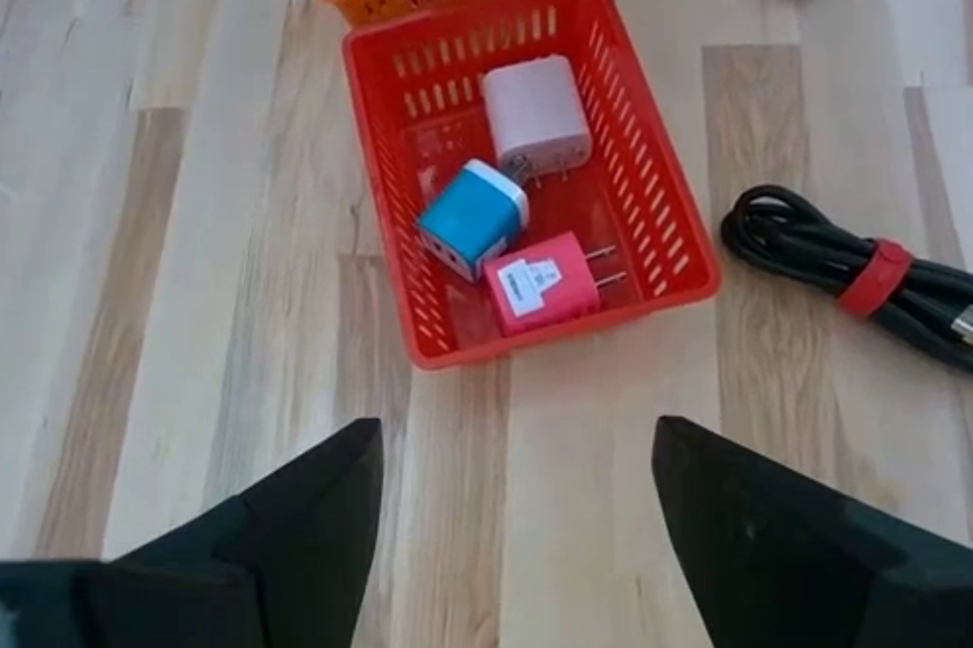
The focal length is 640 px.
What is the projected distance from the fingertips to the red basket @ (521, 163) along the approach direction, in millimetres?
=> 200 mm
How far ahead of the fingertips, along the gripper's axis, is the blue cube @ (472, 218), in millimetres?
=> 176 mm
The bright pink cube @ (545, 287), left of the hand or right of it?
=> right
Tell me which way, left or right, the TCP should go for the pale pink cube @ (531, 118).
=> right
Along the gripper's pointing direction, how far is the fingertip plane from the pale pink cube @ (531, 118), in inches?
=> 8 in
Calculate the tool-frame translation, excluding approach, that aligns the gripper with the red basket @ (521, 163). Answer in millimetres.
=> right 14 mm, up 31 mm
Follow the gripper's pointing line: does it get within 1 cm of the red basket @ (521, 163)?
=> nope
